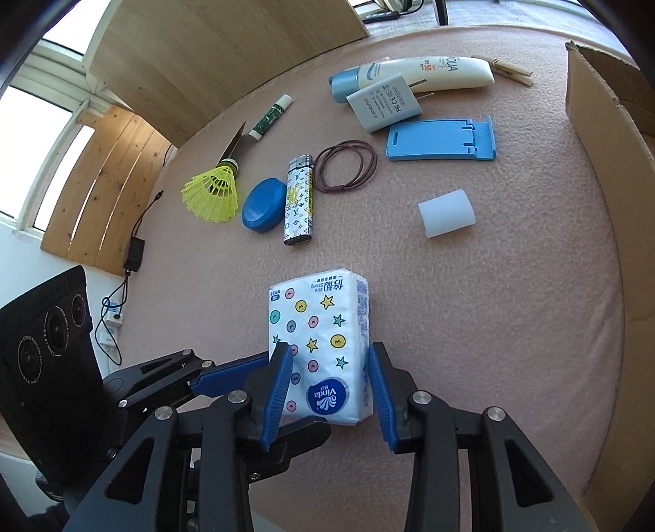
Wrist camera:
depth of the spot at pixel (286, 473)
around 14.3 cm
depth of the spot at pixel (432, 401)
around 7.3 cm
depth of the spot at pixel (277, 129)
around 25.3 cm
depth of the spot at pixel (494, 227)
around 11.5 cm
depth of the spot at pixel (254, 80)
around 33.5 cm
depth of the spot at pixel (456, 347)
around 11.3 cm
